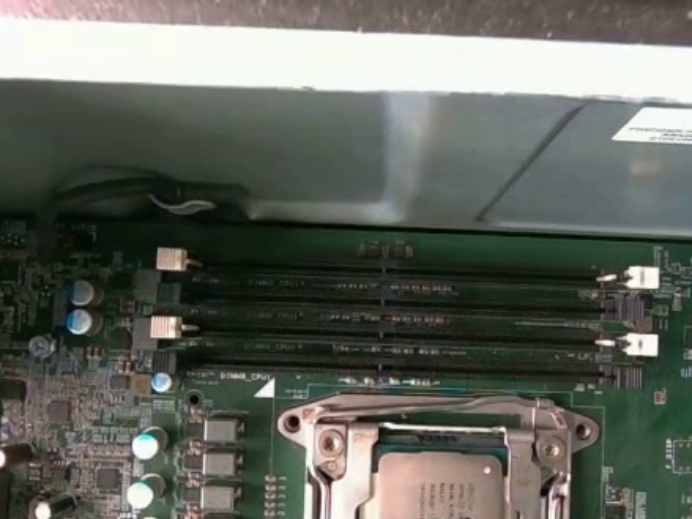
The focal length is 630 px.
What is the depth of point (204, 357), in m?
0.199
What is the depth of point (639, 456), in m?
0.204
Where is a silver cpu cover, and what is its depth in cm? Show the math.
Pixel: (500, 469)
Endpoints: (306, 500), (569, 503)
Apparent size = √((569 - 306)² + (503 - 500)²) = 263 px
Physical size ≈ 8.3 cm
Distance = focal length · physical size / apparent size = 630 · 8.3 / 263 = 19.9 cm
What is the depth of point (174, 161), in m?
0.152
